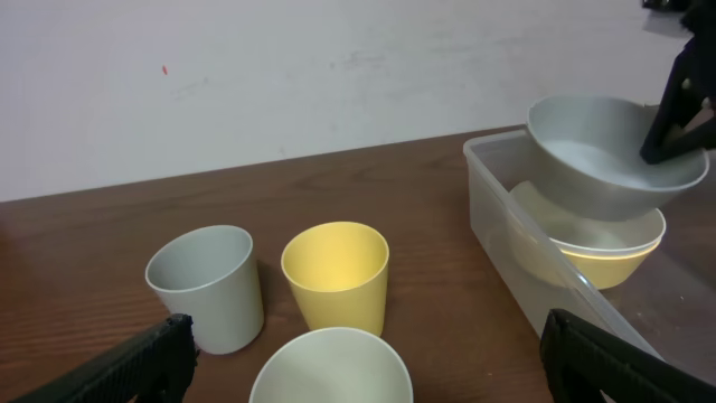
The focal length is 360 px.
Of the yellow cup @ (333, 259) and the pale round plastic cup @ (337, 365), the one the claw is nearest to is the pale round plastic cup.
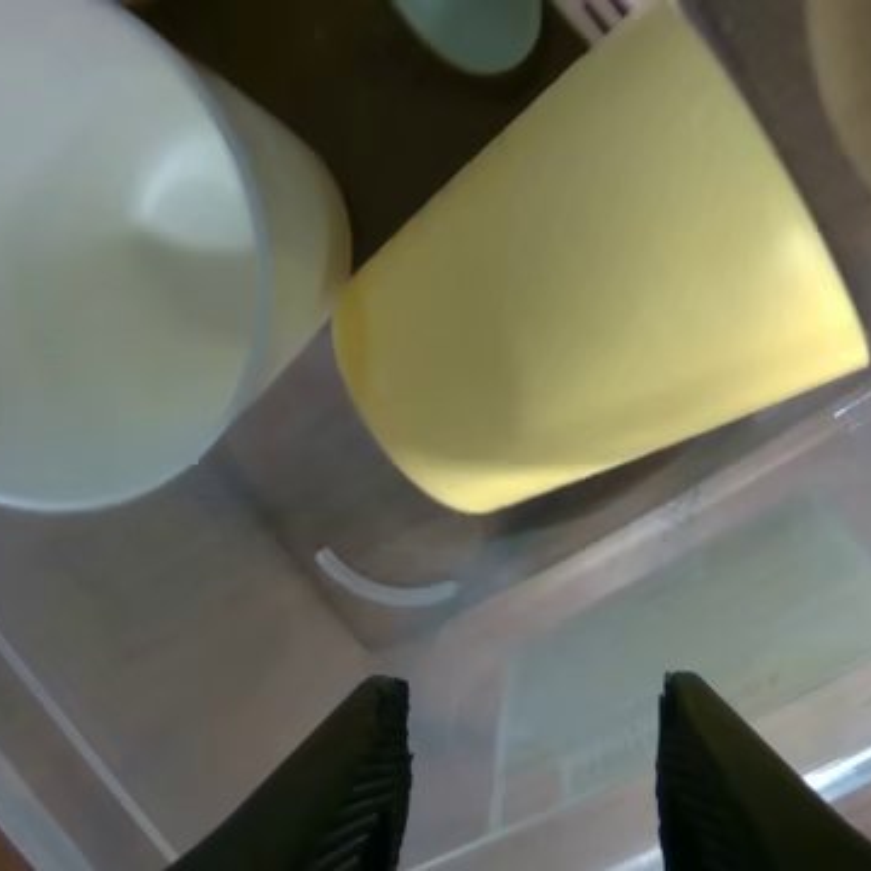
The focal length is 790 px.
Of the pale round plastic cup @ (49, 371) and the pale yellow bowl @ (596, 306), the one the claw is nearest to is the pale yellow bowl.
